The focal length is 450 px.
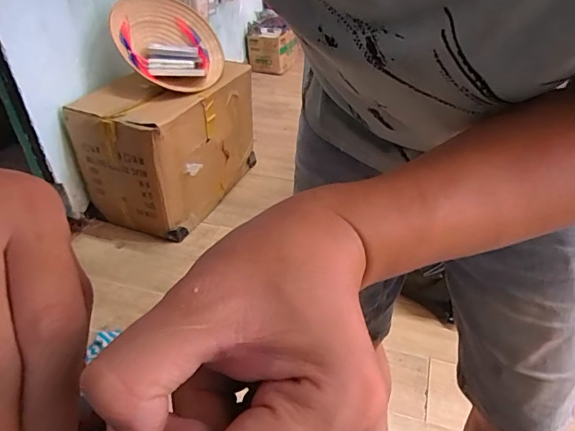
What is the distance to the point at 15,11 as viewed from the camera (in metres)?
1.259

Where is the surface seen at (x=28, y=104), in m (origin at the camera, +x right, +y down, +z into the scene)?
(-0.771, -0.330, 1.336)

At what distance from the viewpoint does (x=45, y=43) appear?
138.3cm

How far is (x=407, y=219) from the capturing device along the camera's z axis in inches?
8.28

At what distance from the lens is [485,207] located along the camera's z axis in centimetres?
23.0

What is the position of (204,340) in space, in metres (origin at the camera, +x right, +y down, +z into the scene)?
(-0.026, 0.038, 0.138)

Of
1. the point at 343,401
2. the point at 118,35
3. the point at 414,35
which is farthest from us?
the point at 118,35

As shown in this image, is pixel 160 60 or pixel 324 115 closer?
pixel 324 115

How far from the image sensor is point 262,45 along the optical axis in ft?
8.969

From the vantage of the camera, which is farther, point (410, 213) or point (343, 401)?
point (410, 213)

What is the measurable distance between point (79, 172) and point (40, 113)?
27.5 centimetres

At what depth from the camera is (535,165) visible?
239 millimetres

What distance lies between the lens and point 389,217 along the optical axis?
20.8 cm

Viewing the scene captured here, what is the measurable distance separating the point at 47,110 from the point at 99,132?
163 mm

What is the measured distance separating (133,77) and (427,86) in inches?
62.61

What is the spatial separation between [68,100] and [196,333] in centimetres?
158.1

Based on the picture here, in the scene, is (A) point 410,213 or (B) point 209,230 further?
(B) point 209,230

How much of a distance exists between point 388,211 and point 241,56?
108.93 inches

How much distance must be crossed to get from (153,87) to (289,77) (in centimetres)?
127.6

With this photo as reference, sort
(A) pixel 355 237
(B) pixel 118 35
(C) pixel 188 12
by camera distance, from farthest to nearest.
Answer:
(C) pixel 188 12 → (B) pixel 118 35 → (A) pixel 355 237

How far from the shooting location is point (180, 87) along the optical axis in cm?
162.3

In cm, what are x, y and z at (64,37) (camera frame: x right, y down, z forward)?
(-72.2, -57.7, 145.6)

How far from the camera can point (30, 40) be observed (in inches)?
52.18
